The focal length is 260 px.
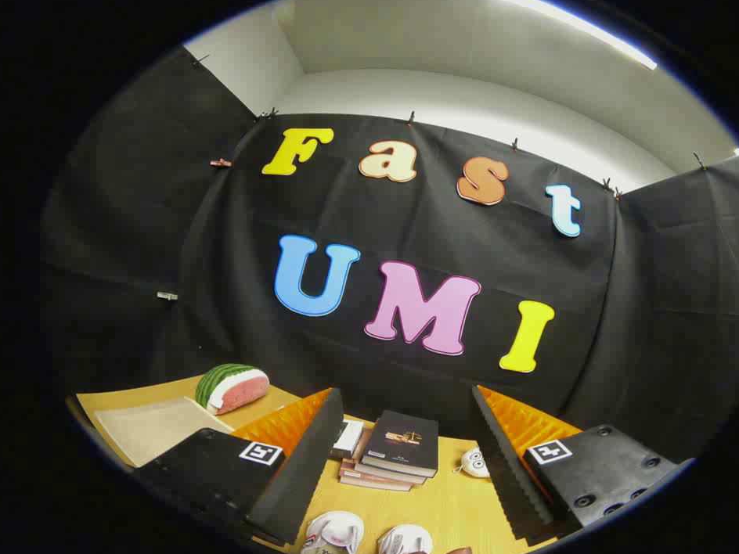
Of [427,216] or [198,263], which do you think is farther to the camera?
[198,263]

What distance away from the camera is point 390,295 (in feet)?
3.001

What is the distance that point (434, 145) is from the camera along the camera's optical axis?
978 mm

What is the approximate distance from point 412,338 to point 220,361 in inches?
35.02

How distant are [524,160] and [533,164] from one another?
1.78 inches

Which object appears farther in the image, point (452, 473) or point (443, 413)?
point (443, 413)

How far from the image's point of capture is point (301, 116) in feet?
3.774

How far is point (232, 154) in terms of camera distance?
1209 mm

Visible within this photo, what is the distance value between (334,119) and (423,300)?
113.6cm

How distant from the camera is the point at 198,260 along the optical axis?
107.8 centimetres

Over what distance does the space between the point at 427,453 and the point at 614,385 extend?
3.171 ft

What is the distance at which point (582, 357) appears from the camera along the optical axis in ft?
2.396

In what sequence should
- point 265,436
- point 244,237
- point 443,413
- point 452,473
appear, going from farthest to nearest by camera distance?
point 244,237, point 443,413, point 452,473, point 265,436

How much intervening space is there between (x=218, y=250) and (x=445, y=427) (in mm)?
1308

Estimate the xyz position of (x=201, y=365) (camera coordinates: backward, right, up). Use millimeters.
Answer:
(-987, -844, -467)

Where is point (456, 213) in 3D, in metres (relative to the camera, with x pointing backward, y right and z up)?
(-0.908, 0.323, 0.282)

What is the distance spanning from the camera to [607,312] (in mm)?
715

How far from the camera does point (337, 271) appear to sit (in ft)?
3.168

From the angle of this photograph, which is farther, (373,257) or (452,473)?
(373,257)

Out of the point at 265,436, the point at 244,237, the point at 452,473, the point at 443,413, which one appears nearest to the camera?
the point at 265,436

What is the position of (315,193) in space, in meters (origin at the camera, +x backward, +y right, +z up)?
(-1.038, -0.243, 0.407)

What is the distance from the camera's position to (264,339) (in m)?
0.958

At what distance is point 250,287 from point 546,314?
1187mm
